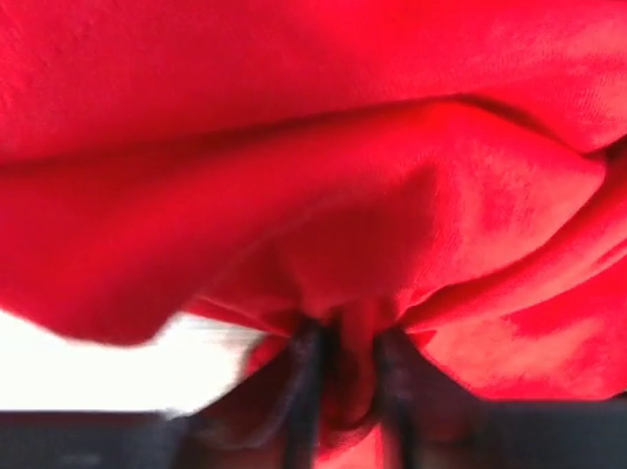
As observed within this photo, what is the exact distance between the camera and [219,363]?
0.151 m

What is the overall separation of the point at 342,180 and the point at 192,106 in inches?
1.14

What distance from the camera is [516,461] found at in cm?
3.1

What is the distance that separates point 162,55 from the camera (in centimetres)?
8.7

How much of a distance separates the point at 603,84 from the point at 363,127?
0.170 feet

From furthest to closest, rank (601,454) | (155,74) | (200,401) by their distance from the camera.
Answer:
(200,401) > (155,74) > (601,454)

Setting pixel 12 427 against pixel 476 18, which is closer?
pixel 12 427

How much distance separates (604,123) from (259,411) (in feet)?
0.310

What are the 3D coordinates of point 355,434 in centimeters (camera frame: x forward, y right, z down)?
(13.4, 1.1, 5.1)

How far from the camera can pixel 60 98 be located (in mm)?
86

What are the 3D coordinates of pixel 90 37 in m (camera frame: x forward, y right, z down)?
(0.083, -0.033, -0.029)

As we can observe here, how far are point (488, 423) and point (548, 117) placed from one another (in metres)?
0.092

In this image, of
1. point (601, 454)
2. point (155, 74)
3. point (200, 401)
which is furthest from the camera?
point (200, 401)

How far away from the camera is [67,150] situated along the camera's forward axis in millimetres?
92

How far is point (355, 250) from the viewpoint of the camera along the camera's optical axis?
11.2cm

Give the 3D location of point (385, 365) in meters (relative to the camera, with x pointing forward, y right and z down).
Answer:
(0.101, 0.014, 0.025)

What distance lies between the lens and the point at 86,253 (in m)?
0.099

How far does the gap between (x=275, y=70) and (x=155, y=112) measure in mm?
21

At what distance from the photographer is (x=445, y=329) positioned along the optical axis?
0.517 ft

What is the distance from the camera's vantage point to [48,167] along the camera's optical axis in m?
0.094

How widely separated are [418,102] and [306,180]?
2.5cm

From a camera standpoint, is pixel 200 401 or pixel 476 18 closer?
pixel 476 18

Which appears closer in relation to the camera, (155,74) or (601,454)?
(601,454)
